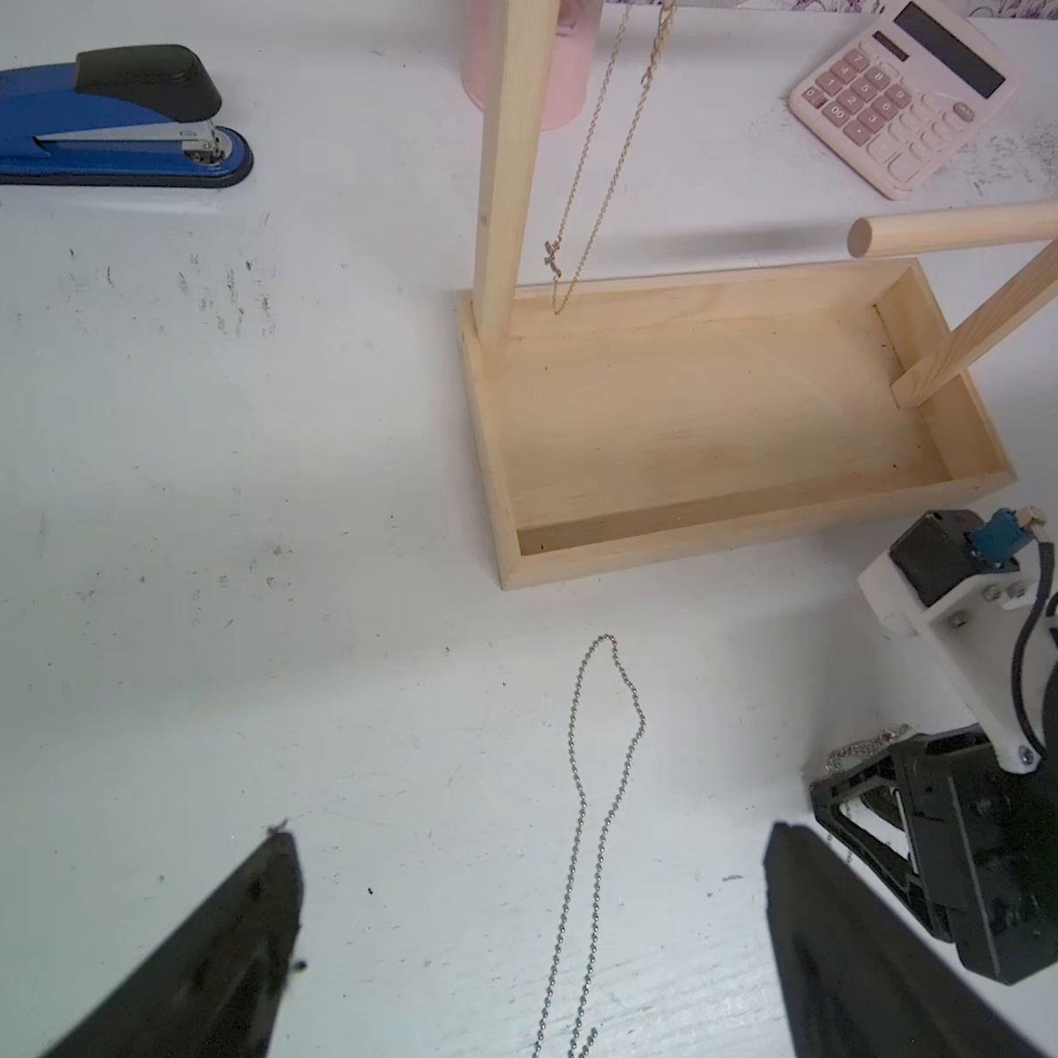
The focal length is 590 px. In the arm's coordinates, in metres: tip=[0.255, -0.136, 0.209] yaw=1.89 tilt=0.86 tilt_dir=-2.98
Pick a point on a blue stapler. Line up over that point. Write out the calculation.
Blue stapler: pixel (105, 119)
Where the gripper would land: (472, 801)
Error right in the image ≈ -0.213 m
Error up in the image ≈ 0.321 m
Image right, in the arm's axes = (cos(yaw), sin(yaw)) = (cos(1.89), sin(1.89)) = (-0.314, 0.949)
Image up, in the arm's axes = (-sin(yaw), cos(yaw)) = (-0.949, -0.314)
Move = error right * image right + error up * image up = -0.213 * (-0.314, 0.949) + 0.321 * (-0.949, -0.314) = (-0.238, -0.303) m
Target = tip + move = (0.255, -0.136) + (-0.238, -0.303) = (0.017, -0.439) m
Length of the move = sqrt((-0.238)^2 + (-0.303)^2) = 0.385 m
Lined up before moving (within 0.02 m)? 0.385 >= 0.02, so no
